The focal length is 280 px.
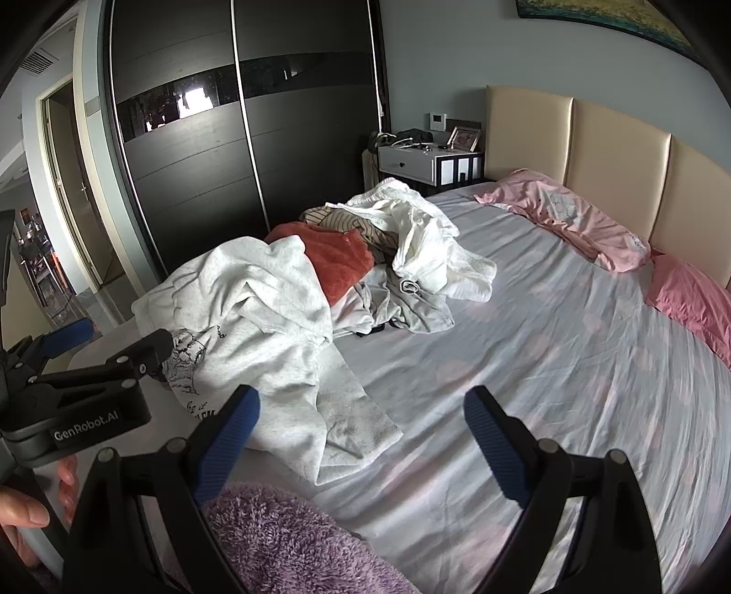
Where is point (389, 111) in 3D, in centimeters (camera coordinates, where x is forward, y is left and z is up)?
(168.8, -20.7, 137.9)

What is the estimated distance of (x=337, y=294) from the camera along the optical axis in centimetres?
45.9

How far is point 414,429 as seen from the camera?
0.34 m

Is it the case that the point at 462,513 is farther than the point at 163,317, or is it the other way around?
the point at 163,317

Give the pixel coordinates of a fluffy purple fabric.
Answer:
(292,543)

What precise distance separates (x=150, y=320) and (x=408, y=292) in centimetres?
47.7

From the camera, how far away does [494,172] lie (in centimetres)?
120.2

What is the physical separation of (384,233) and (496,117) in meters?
1.06

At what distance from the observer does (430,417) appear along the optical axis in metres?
0.35

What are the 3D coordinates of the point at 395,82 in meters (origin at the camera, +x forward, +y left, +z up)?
(1.503, -0.248, 1.540)

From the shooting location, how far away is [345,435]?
32.3cm

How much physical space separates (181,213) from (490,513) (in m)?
1.74

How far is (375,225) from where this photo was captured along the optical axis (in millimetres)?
586

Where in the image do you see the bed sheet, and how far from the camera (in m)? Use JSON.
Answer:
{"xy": [526, 365], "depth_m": 0.395}

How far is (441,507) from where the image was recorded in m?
0.25

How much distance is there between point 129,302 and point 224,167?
42.45 inches

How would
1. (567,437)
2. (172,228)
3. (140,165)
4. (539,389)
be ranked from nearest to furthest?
(567,437), (539,389), (140,165), (172,228)

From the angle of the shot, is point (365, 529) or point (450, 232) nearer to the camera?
point (365, 529)

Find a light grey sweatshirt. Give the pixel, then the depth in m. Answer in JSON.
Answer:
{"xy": [256, 329], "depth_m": 0.404}

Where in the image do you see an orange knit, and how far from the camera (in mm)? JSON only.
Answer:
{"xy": [333, 261], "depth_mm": 464}

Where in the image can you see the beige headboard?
[611,151]

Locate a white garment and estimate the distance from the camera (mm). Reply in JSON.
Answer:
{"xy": [425, 237], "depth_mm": 521}

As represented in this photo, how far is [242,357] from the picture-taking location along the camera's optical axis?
0.36 metres
